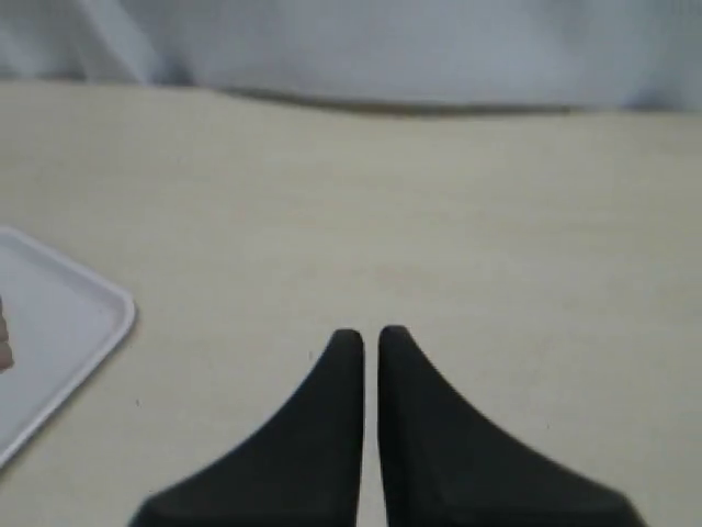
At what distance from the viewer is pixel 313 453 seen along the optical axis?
68 millimetres

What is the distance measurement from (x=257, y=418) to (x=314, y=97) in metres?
0.374

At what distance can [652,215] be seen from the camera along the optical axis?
1.772 ft

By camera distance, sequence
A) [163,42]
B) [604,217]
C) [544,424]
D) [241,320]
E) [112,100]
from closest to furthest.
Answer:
[544,424] → [241,320] → [604,217] → [163,42] → [112,100]

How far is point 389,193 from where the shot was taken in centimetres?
56.4

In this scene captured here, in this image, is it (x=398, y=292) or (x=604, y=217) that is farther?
(x=604, y=217)

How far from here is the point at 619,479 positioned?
370mm

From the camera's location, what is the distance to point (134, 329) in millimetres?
454

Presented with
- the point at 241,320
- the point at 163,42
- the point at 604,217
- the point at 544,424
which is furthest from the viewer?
the point at 163,42

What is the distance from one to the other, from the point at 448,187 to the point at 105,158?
0.378m

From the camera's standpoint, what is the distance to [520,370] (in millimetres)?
426

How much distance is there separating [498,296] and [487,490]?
43.4 centimetres

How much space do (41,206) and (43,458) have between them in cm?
27.2

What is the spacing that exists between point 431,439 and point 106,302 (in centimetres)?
45.9

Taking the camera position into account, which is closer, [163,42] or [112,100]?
[163,42]

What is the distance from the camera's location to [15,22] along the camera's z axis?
0.601m

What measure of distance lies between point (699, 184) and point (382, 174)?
0.330 meters

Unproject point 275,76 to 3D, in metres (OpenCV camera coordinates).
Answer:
(-0.082, -0.184, 0.606)

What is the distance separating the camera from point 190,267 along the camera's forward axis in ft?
1.641

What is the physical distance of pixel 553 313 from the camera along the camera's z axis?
46.3 centimetres

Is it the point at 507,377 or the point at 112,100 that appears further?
the point at 112,100

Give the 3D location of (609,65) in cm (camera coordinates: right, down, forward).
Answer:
(26.7, -18.1, 56.2)

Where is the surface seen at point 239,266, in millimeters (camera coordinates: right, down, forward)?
(-102, 23, 500)
